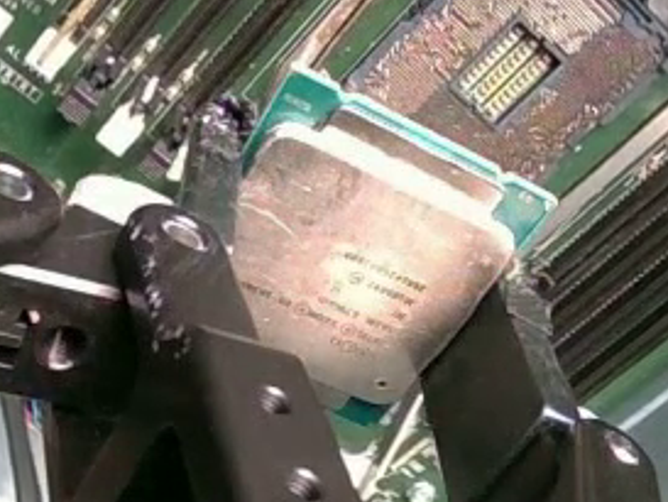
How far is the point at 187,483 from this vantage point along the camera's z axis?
9.1 centimetres

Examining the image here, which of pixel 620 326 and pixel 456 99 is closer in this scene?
pixel 456 99

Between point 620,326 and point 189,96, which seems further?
point 620,326

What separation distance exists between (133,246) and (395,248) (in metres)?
0.044

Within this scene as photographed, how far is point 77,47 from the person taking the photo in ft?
0.686

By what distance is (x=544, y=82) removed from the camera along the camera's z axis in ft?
0.712

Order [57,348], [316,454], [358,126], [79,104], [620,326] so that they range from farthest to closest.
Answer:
[620,326] > [79,104] > [358,126] > [57,348] > [316,454]

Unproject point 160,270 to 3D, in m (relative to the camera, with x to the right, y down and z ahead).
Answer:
(-0.019, 0.002, 0.107)

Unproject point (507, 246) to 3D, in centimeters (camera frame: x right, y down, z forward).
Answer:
(2.5, -0.1, 14.3)

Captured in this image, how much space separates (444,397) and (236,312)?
53 millimetres

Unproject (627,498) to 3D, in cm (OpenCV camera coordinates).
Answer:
(3.3, 2.8, 11.0)

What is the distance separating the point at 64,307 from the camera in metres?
0.109

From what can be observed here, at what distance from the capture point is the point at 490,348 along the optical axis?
141mm

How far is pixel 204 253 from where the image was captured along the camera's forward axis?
11.4 centimetres

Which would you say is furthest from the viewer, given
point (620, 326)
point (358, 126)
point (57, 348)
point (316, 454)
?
point (620, 326)

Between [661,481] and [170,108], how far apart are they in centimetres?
14.7

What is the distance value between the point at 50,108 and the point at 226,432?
155 millimetres

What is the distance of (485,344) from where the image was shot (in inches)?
5.61

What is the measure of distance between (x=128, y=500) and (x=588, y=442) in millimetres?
57

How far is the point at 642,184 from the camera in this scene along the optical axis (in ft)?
0.758

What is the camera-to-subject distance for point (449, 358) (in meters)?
0.150

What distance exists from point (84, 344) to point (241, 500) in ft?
0.144

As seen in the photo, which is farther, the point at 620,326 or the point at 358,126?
the point at 620,326
